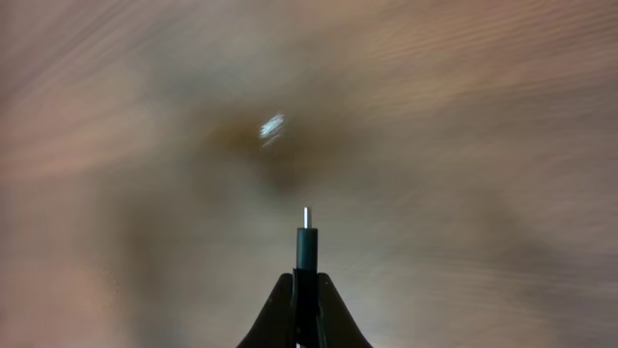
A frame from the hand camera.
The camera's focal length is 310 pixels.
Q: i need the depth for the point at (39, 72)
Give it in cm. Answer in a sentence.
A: The range from the camera to the point at (39, 72) is 36.1 centimetres.
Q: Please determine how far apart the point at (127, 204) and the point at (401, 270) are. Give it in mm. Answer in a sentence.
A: The 3D distance between the point at (127, 204) and the point at (401, 270) comes to 238 millimetres.
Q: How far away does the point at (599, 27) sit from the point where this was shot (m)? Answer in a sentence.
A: The camera is separated from the point at (599, 27) by 0.132 metres.
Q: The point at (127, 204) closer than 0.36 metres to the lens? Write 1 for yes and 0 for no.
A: 1
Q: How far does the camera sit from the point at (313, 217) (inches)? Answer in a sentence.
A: The point at (313, 217) lies at roughly 7.6 inches from the camera.
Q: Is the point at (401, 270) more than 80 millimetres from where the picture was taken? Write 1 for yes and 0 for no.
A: 1
